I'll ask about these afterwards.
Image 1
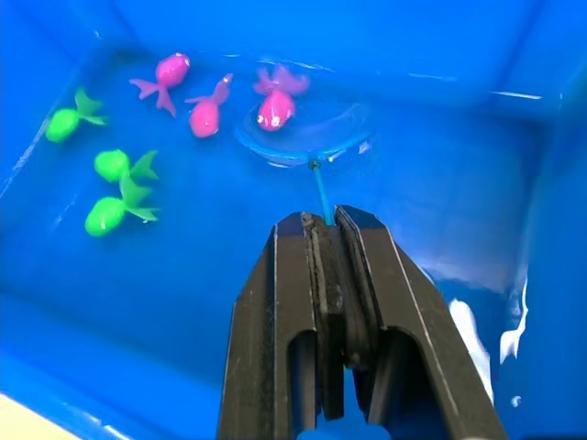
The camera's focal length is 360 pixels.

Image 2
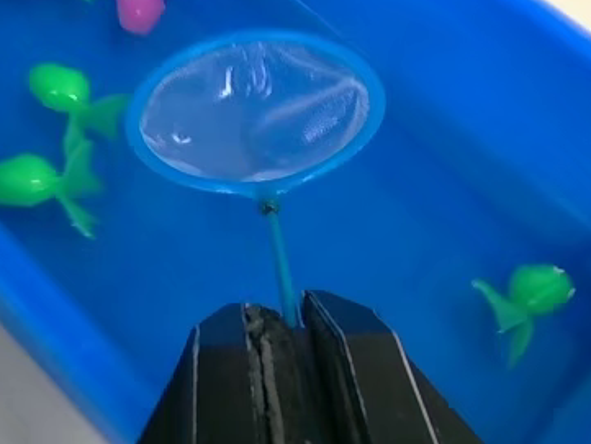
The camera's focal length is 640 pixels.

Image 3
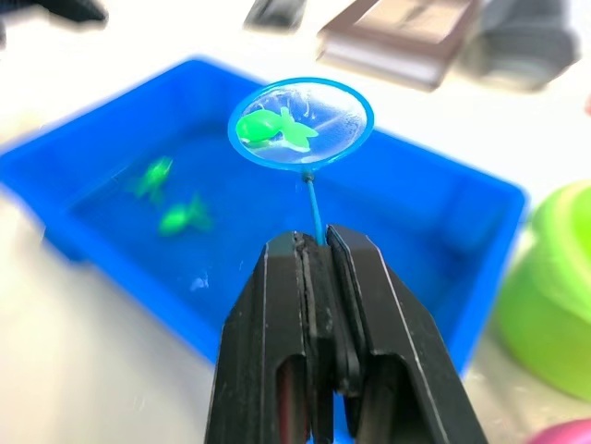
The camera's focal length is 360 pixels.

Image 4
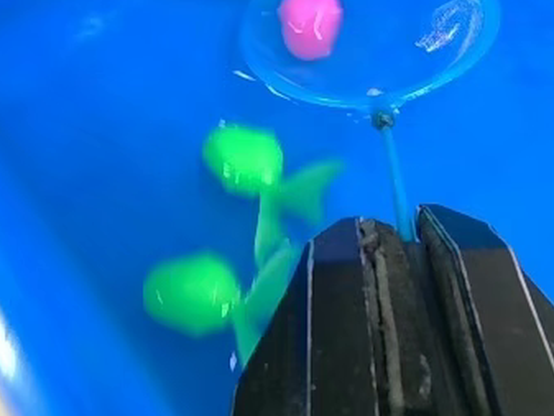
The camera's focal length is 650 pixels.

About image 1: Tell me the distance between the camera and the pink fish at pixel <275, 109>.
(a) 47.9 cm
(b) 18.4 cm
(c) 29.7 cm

b

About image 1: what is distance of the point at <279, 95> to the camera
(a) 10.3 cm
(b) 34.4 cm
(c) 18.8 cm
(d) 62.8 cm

c

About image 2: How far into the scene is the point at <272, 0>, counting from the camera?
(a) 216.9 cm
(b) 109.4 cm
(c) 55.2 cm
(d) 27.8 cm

d

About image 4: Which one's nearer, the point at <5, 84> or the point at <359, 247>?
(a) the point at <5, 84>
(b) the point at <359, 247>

b

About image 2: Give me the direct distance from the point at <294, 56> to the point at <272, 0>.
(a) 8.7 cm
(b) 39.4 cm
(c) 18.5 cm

a

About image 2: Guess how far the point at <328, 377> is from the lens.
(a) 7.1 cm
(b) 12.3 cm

a

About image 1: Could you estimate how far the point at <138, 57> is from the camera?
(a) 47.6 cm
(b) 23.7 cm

b

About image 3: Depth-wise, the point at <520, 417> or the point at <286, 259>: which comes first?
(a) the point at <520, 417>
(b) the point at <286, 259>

b

